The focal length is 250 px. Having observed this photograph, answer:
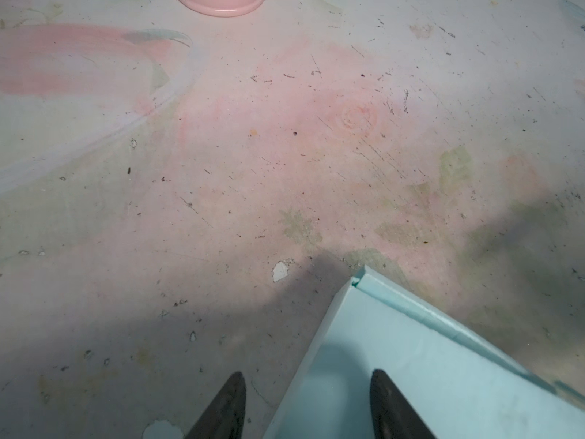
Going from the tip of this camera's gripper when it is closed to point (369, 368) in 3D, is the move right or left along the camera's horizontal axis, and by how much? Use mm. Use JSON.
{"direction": "right", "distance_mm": 28}

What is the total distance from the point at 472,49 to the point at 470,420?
336mm

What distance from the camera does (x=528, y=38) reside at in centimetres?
29.3

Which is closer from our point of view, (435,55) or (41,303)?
(41,303)

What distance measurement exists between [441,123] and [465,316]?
15.9 centimetres

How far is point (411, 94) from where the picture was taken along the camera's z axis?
236mm

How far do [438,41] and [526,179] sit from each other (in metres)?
0.17

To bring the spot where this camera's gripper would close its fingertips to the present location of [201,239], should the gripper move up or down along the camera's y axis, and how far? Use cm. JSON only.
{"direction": "up", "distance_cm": 4.6}

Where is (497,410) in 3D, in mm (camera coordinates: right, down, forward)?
(78, 67, 83)

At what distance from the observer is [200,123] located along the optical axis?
202 millimetres

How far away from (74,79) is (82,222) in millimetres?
120

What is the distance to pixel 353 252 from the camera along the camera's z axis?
6.54 inches

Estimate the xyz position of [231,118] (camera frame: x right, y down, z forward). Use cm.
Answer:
(-4.8, -7.4, 20.6)

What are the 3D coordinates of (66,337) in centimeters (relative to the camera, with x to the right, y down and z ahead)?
(-12.2, 6.0, 13.6)

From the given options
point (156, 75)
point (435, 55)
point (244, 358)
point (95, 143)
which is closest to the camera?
point (244, 358)

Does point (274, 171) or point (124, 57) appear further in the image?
point (124, 57)

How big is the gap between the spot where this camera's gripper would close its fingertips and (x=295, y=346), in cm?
5.1

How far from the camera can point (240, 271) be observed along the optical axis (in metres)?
0.16

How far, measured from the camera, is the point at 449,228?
180mm

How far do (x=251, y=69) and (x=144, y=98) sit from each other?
90 millimetres

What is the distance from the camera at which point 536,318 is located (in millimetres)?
156

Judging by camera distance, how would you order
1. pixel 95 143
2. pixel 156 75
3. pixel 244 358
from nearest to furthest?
pixel 244 358
pixel 95 143
pixel 156 75

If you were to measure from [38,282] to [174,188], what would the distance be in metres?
0.09

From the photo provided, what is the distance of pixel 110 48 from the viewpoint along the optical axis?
0.743 ft

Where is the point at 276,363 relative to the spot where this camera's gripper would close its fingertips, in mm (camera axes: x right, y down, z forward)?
(-13, 19, 46)

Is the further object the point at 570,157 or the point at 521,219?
the point at 570,157

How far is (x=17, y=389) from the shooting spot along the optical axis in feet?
0.41
